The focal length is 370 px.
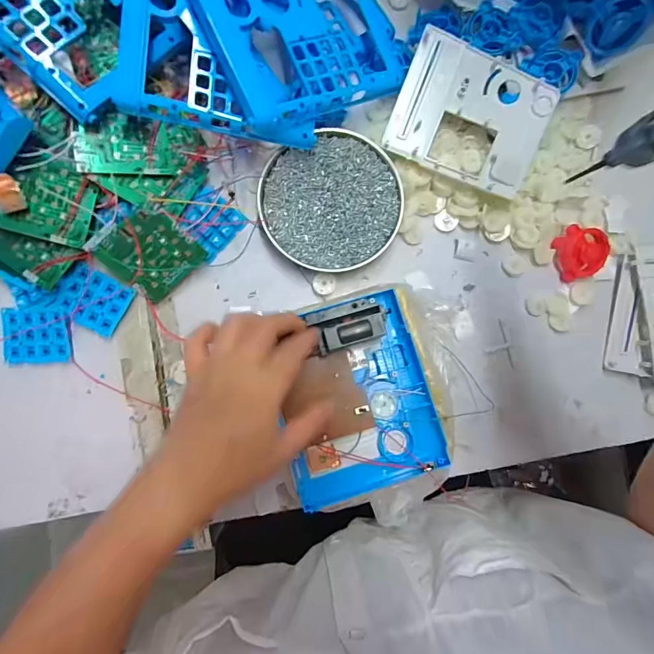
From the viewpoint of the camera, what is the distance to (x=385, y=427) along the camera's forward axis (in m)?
0.33

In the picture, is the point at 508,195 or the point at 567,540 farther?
the point at 508,195

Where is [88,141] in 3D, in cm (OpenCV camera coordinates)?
(-19.9, -15.5, 31.0)

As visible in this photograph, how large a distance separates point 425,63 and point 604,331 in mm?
324

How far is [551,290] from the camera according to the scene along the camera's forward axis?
388 millimetres

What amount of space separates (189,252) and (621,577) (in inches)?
17.18

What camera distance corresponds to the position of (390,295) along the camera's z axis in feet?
1.12

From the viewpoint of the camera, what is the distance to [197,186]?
351 mm

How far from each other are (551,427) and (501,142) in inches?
11.38

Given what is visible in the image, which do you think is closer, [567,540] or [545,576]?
[545,576]

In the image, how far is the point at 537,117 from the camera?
14.05 inches

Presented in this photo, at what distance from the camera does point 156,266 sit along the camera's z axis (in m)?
0.34

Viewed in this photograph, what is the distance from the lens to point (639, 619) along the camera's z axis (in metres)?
0.25

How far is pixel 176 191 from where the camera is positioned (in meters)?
0.34

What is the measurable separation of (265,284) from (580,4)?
0.40 meters

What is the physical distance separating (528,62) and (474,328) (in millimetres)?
271

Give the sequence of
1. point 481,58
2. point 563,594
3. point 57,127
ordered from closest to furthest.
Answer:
point 563,594 < point 57,127 < point 481,58

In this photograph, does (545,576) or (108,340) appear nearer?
(545,576)

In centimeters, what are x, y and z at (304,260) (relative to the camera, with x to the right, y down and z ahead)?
(-2.2, -6.5, 36.4)

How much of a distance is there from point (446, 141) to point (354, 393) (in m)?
0.27

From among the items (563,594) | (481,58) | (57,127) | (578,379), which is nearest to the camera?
(563,594)

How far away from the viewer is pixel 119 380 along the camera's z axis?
0.35m

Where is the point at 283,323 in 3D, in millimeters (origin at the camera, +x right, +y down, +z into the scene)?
(-33, -3, 284)
